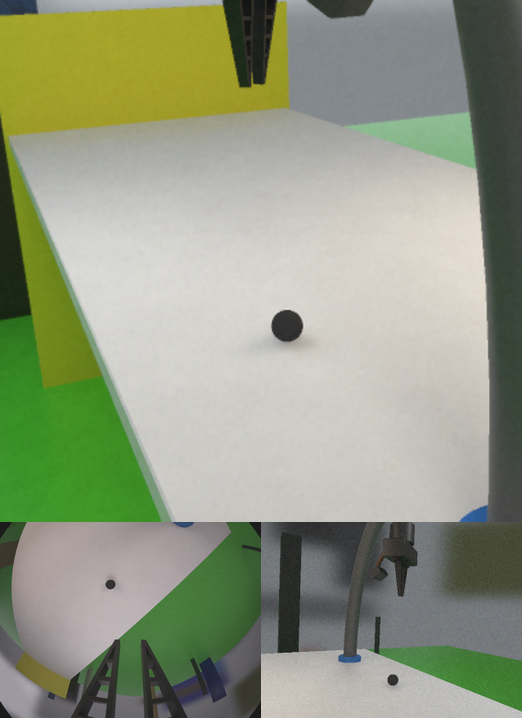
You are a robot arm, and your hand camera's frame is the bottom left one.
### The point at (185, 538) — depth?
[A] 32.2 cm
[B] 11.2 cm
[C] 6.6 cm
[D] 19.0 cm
D

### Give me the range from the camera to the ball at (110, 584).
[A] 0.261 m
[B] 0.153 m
A

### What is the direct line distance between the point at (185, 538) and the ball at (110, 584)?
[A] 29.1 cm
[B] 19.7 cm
A

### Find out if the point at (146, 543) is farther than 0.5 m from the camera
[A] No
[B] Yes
A

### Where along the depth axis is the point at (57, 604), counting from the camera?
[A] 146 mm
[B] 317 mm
B

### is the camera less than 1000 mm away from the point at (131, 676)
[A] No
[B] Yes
A

